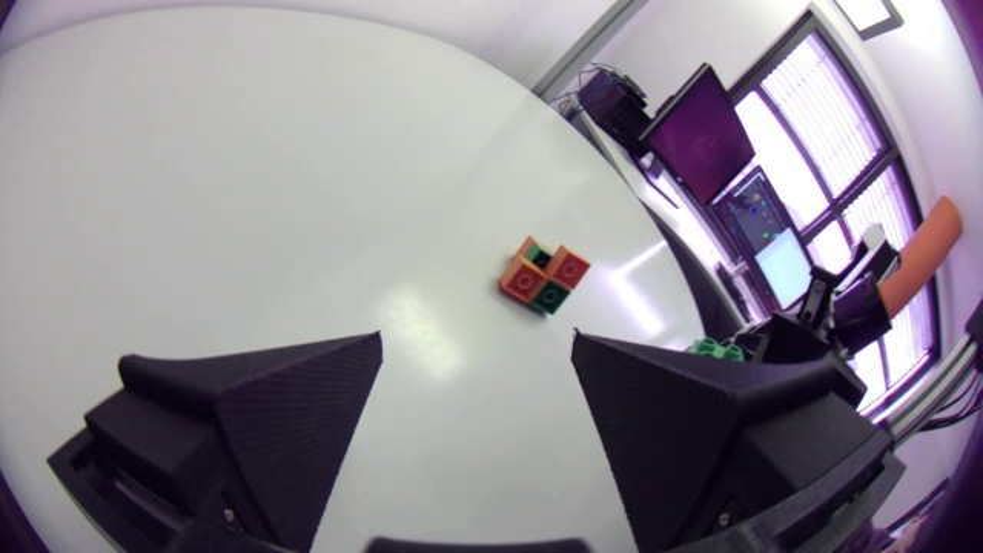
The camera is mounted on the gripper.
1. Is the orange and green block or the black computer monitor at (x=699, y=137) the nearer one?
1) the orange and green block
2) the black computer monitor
1
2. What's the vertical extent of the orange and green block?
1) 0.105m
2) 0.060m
2
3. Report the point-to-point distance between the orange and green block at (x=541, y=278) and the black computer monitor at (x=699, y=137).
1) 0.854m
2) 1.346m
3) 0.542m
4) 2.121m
2
